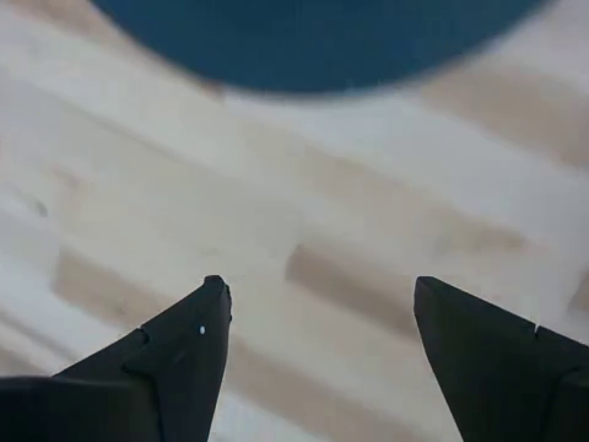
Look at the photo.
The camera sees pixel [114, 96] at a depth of 0.254 m.
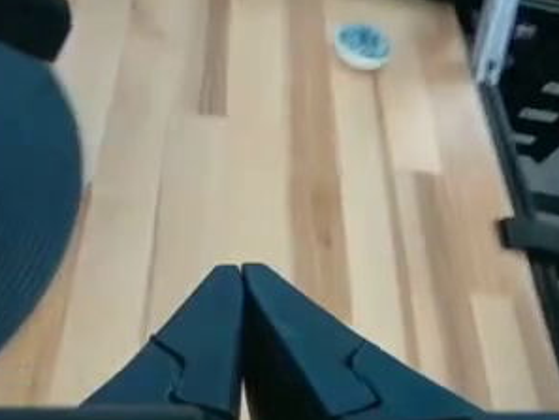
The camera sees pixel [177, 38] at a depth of 0.502 m.
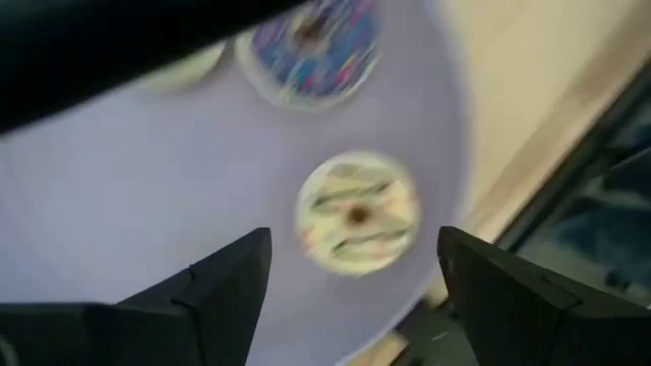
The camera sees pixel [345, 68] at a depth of 0.128 m.
